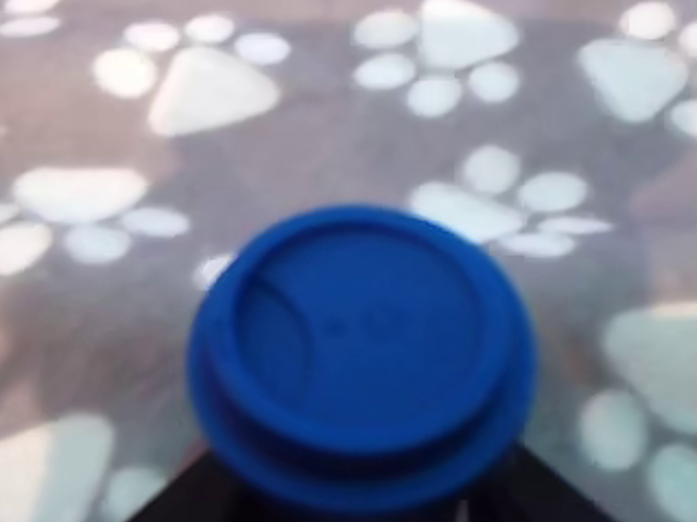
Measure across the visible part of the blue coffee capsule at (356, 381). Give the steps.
Real span ≈ 3.3 cm
Edge pixels: (323, 516), (399, 213)
Span in pixels = sqrt((399 - 323)^2 + (516 - 213)^2) = 312 px
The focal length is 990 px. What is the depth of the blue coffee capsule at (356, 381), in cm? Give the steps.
Depth = focal length * real span / span in pixels = 990 * 3.3 / 312 = 10.5 cm
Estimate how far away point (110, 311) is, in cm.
14.8
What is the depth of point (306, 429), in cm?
9.1
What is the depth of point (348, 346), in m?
0.100
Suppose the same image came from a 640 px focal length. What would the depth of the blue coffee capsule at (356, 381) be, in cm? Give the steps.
Depth = focal length * real span / span in pixels = 640 * 3.3 / 312 = 6.8 cm
